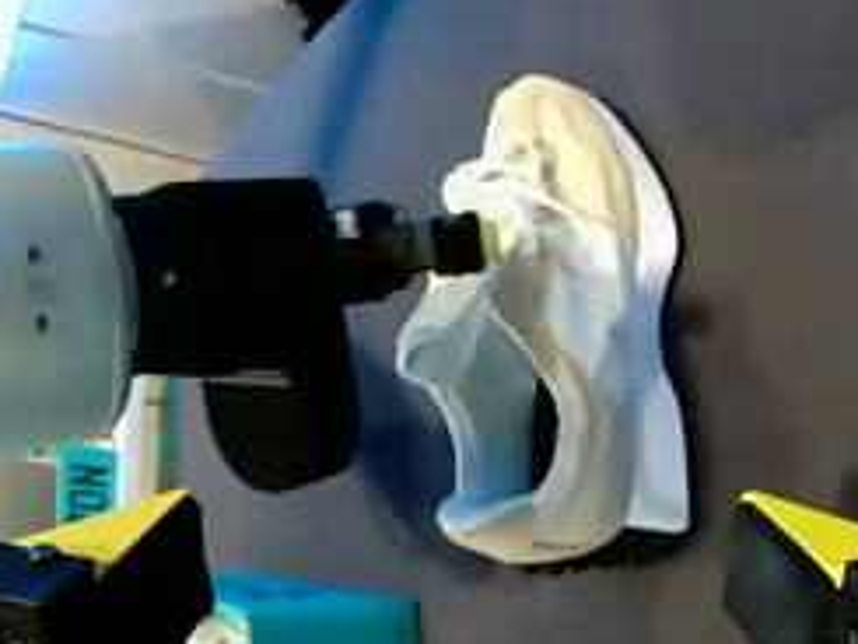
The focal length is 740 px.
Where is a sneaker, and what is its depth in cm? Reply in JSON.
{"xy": [569, 320], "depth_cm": 34.6}
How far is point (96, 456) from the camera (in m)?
1.626
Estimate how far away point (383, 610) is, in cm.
49.8
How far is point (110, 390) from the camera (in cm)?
18.8
